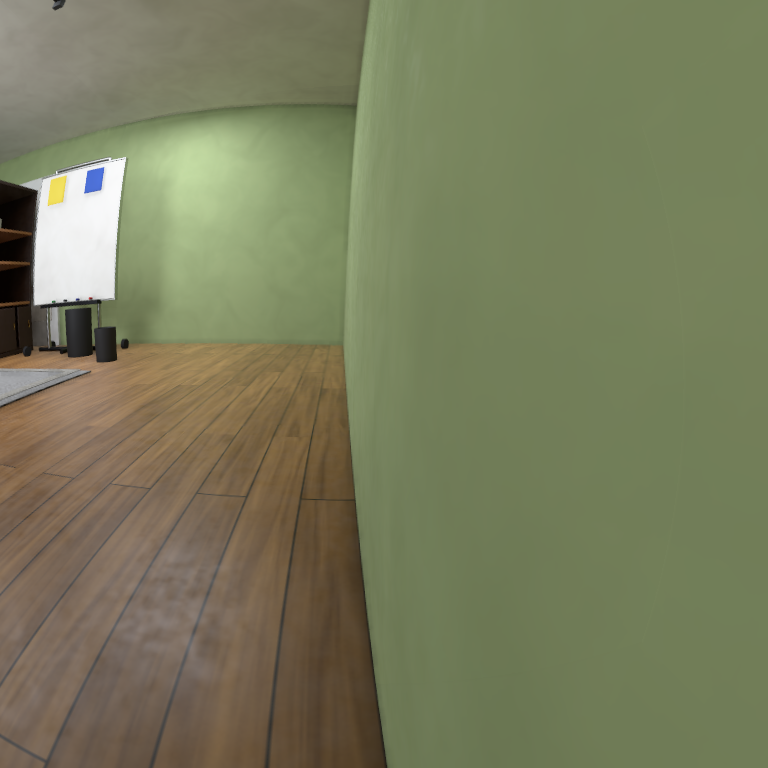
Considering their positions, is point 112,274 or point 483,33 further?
point 112,274

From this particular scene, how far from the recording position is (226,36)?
6.380ft

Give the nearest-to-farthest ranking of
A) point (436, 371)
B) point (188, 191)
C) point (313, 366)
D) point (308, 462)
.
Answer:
point (436, 371), point (308, 462), point (313, 366), point (188, 191)

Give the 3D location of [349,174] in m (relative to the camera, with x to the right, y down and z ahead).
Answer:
(-0.362, -2.195, 3.574)

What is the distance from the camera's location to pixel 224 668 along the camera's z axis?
40.3 centimetres

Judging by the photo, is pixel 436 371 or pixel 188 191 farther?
pixel 188 191

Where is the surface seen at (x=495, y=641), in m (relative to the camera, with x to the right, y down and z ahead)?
(0.035, 0.080, 0.096)

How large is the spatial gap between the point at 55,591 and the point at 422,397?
757mm

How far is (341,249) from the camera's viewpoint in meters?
3.75

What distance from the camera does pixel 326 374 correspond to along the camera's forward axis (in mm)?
2451

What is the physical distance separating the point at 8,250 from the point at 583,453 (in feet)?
18.10

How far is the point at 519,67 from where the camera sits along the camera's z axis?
0.08 metres

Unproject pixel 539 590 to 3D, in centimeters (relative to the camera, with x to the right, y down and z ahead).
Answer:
(3.7, 5.0, 7.7)

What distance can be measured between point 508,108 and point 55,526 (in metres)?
1.04

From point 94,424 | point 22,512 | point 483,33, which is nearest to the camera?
point 483,33

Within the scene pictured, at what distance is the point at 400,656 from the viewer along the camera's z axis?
9.78 inches

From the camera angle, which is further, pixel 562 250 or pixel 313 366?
pixel 313 366

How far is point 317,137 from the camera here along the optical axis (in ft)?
11.27

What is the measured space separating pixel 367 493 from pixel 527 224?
53.4 centimetres

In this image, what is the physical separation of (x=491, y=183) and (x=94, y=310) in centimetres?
491.2

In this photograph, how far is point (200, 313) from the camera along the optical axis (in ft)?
12.20

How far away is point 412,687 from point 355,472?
0.76m

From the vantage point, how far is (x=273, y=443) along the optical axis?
1263 millimetres
